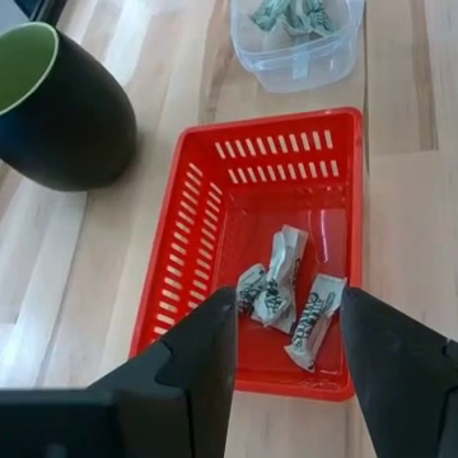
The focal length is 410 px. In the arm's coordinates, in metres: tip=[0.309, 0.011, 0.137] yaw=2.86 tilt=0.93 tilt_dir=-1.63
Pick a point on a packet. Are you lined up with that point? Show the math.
Packet: pixel (330, 285)
Where the gripper would land if it went straight down: (335, 376)
Gap right in the image ~ 0.000 m
Gap up in the image ~ 0.055 m
Image right, in the arm's axes = (cos(yaw), sin(yaw)) = (cos(2.86), sin(2.86)) = (-0.961, 0.278)
Image up, in the arm's axes = (-sin(yaw), cos(yaw)) = (-0.278, -0.961)
Move = gap right * image right + gap up * image up = 0.000 * (-0.961, 0.278) + 0.055 * (-0.278, -0.961) = (-0.015, -0.053) m
New position = tip + move = (0.309, 0.011) + (-0.015, -0.053) = (0.294, -0.042) m
Length of the move = sqrt((-0.015)**2 + (-0.053)**2) = 0.055 m
Lined up (within 0.02 m)? 0.055 >= 0.02, so no
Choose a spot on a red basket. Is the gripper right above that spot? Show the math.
Red basket: pixel (265, 172)
Where the gripper would land if it went straight down: (335, 376)
Gap right in the image ~ -0.033 m
Gap up in the image ~ 0.137 m
Image right, in the arm's axes = (cos(yaw), sin(yaw)) = (cos(2.86), sin(2.86)) = (-0.961, 0.278)
Image up, in the arm's axes = (-sin(yaw), cos(yaw)) = (-0.278, -0.961)
Move = gap right * image right + gap up * image up = -0.033 * (-0.961, 0.278) + 0.137 * (-0.278, -0.961) = (-0.006, -0.141) m
New position = tip + move = (0.309, 0.011) + (-0.006, -0.141) = (0.303, -0.130) m
Length of the move = sqrt((-0.006)**2 + (-0.141)**2) = 0.141 m
Lined up (within 0.02 m)? 0.141 >= 0.02, so no
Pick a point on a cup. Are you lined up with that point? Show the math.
Cup: pixel (43, 108)
Where the gripper would land if it went straight down: (335, 376)
Gap right in the image ~ -0.158 m
Gap up in the image ~ 0.161 m
Image right, in the arm's axes = (cos(yaw), sin(yaw)) = (cos(2.86), sin(2.86)) = (-0.961, 0.278)
Image up, in the arm's axes = (-sin(yaw), cos(yaw)) = (-0.278, -0.961)
Move = gap right * image right + gap up * image up = -0.158 * (-0.961, 0.278) + 0.161 * (-0.278, -0.961) = (0.107, -0.199) m
New position = tip + move = (0.309, 0.011) + (0.107, -0.199) = (0.416, -0.188) m
Length of the move = sqrt(0.107**2 + (-0.199)**2) = 0.226 m
Lined up (within 0.02 m)? 0.226 >= 0.02, so no
